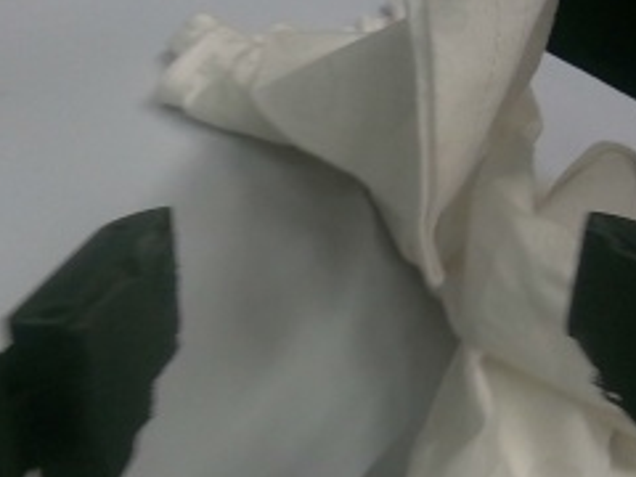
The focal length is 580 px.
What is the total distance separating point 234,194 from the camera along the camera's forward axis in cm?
23.6

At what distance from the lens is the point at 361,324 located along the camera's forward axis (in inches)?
8.22

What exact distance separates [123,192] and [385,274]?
107 mm

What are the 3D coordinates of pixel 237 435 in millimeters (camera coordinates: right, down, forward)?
(-24, 59, 172)

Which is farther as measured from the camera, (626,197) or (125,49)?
(125,49)

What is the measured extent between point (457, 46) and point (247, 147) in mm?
144

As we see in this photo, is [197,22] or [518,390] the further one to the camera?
[197,22]

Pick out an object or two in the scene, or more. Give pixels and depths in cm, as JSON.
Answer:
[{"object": "white cloth", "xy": [483, 215], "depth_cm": 17.8}]

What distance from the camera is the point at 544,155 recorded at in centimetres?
30.7

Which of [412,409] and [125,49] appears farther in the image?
[125,49]

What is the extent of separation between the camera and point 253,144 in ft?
0.849

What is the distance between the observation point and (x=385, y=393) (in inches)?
7.60

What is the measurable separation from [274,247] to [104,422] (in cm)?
15.4

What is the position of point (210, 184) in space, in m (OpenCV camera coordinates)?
(-0.044, -0.022, 0.237)

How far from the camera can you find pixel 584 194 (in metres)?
0.199

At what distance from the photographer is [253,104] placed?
24.3cm

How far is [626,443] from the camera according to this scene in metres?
0.186

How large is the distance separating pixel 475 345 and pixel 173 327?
11.0cm
